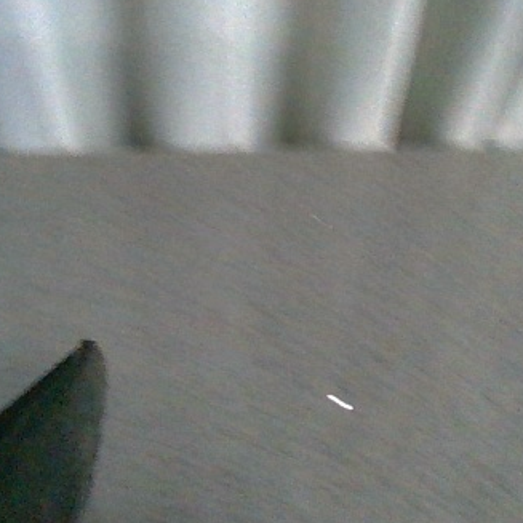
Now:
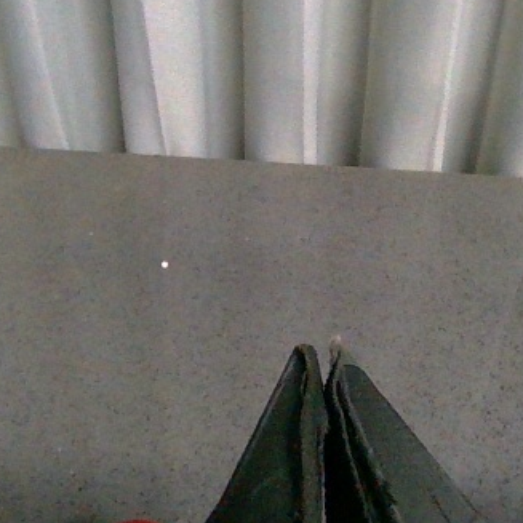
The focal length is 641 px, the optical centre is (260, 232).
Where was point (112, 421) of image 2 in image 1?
out of view
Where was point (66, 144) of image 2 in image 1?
out of view
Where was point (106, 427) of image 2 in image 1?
out of view
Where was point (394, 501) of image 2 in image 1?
on the gripper
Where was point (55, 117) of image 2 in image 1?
out of view
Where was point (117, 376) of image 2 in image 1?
out of view
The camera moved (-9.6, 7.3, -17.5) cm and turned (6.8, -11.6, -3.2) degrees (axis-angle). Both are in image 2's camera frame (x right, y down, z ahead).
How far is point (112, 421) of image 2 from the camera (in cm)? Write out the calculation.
In image 1: out of view, so can't triangulate
Estimated depth ≈ 40.0 cm
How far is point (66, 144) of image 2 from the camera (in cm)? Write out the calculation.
In image 1: out of view, so can't triangulate
Estimated depth ≈ 72.3 cm
